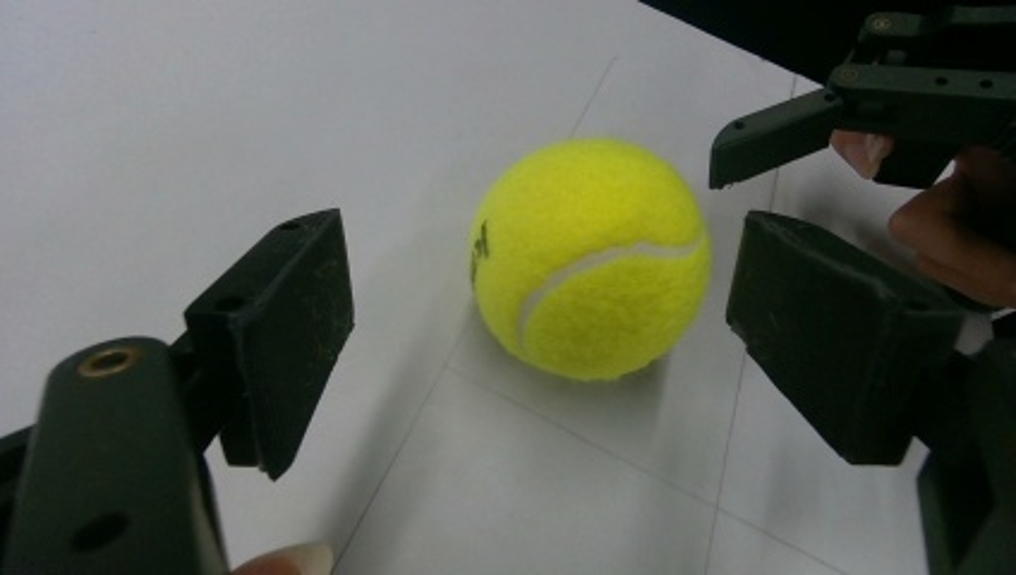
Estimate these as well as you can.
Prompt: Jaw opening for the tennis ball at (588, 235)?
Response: 5.9 centimeters

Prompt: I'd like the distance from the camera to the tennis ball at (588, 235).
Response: 11.9 centimeters

